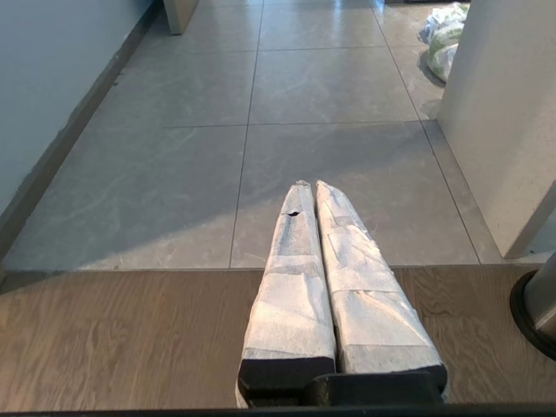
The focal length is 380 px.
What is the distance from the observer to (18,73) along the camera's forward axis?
104.4 centimetres

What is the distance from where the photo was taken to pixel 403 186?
1.08 meters

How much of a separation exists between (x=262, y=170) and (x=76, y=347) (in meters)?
0.66

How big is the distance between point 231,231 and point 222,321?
0.26 meters

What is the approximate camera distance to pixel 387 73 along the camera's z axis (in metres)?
1.55

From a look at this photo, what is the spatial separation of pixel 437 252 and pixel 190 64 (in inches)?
51.58

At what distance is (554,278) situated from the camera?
691mm

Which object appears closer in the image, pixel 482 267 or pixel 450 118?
pixel 482 267

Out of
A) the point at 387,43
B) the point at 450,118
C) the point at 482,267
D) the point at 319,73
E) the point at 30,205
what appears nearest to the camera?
the point at 482,267

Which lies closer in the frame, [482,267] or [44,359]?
[44,359]

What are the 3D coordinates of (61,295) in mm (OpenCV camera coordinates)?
(-501, 201, 873)

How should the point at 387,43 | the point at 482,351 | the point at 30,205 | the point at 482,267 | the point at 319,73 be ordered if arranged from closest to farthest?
1. the point at 482,351
2. the point at 482,267
3. the point at 30,205
4. the point at 319,73
5. the point at 387,43

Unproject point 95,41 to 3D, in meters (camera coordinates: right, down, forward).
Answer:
(-0.704, -0.642, 1.466)

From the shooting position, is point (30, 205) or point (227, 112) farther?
point (227, 112)

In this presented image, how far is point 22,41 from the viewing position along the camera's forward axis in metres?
1.06

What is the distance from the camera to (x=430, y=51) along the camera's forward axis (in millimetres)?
1536

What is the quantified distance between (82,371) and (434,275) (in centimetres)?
78.0

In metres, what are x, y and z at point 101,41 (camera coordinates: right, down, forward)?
(-0.701, -0.658, 1.508)

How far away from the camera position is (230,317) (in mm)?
819

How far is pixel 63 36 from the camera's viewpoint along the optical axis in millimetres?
1263

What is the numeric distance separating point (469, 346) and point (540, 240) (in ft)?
1.24

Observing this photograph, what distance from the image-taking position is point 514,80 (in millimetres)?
841

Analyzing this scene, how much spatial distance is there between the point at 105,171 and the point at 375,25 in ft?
4.88
